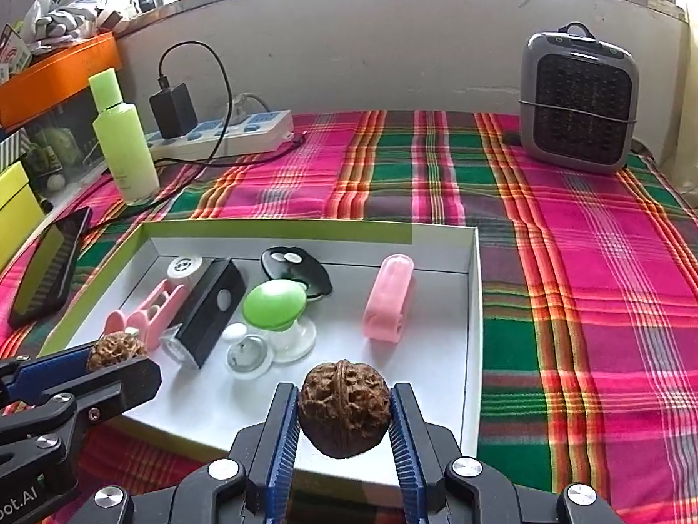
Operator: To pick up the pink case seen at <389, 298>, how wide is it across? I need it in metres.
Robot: Maybe 0.020m.
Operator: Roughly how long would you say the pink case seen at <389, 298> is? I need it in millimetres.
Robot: I'd put the pink case seen at <389, 298> at 49mm.
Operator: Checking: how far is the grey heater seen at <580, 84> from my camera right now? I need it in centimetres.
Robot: The depth is 25.1cm.
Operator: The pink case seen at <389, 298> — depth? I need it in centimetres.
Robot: About 19.3cm from the camera.
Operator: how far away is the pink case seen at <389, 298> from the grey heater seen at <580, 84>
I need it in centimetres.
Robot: It comes to 27.3cm.
